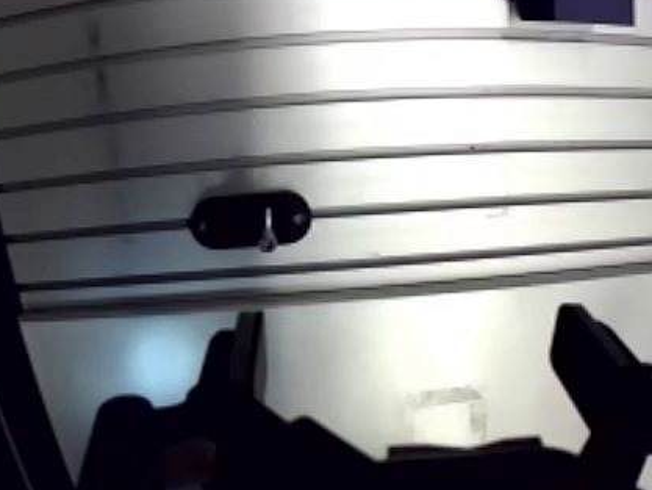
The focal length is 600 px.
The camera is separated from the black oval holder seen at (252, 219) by 50 cm.
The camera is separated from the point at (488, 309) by 56 cm.
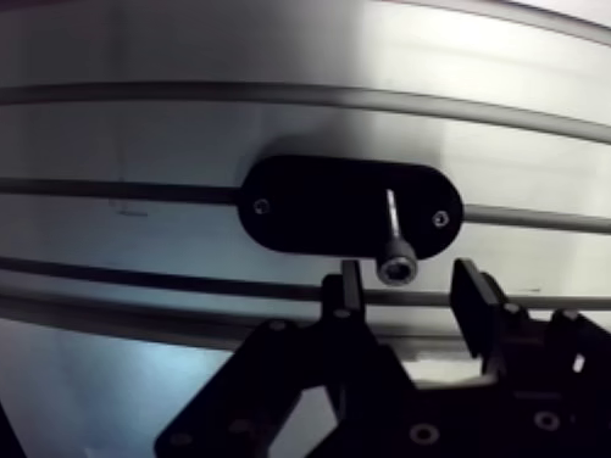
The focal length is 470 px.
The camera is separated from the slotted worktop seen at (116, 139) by 21 cm.
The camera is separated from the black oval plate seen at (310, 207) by 21 cm.
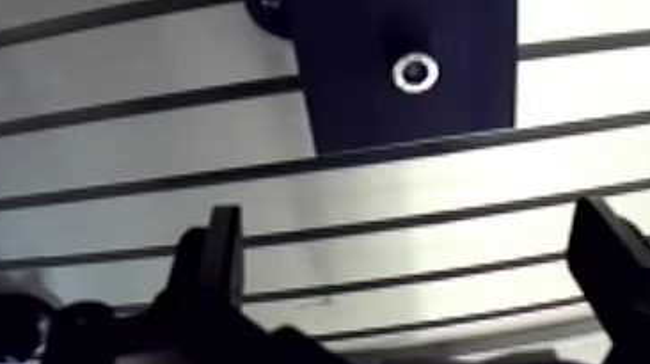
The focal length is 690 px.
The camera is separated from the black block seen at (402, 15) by 21 cm.
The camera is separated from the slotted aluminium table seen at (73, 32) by 28 cm.
